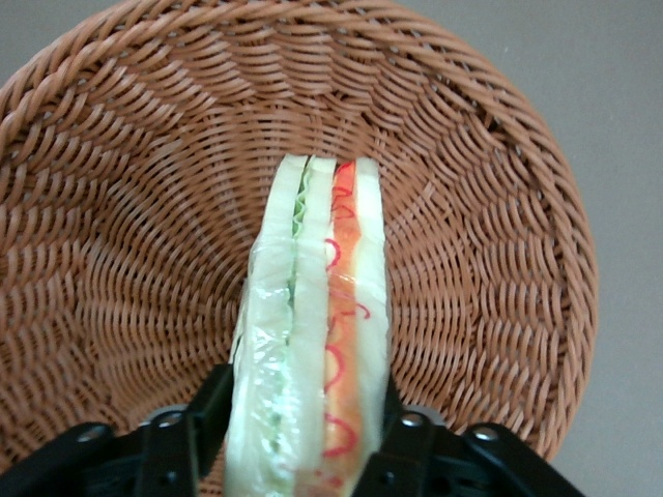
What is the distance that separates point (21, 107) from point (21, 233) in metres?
0.06

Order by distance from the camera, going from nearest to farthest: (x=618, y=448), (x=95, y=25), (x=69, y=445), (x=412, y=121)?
(x=69, y=445)
(x=95, y=25)
(x=412, y=121)
(x=618, y=448)

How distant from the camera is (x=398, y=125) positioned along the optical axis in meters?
0.21

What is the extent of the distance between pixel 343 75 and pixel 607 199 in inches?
6.77

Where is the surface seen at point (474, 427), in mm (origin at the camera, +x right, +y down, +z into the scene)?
(39, 48, 110)

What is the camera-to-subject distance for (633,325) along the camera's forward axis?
0.25 meters

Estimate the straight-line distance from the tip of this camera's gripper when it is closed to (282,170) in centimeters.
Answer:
9.1

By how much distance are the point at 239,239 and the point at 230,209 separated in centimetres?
1.7

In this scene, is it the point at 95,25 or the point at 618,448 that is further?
the point at 618,448

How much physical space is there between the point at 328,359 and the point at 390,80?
135mm

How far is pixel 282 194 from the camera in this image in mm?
166

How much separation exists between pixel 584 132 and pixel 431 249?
0.372 ft

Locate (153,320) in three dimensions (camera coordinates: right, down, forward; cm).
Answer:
(-9.8, 3.6, 21.7)

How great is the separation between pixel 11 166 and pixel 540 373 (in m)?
0.26

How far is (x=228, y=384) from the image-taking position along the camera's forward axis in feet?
0.48

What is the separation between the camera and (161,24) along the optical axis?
0.537 ft

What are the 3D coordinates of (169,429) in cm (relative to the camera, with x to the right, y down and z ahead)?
(-4.5, 4.8, 10.9)

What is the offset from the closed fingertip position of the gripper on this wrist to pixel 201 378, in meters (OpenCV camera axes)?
(-0.064, 0.019, 0.066)

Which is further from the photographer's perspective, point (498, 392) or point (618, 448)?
point (618, 448)

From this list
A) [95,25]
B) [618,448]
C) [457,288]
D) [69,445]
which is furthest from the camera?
[618,448]

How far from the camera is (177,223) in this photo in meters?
0.21

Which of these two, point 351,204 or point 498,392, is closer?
point 351,204

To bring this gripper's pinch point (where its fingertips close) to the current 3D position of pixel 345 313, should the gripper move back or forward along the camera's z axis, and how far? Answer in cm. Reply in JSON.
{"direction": "back", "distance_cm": 2.8}

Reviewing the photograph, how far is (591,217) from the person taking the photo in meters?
0.24

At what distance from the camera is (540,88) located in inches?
8.89

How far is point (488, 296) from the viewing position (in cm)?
22.1

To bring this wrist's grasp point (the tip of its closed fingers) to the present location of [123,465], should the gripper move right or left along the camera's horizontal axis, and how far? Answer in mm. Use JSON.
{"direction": "left", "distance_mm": 42}
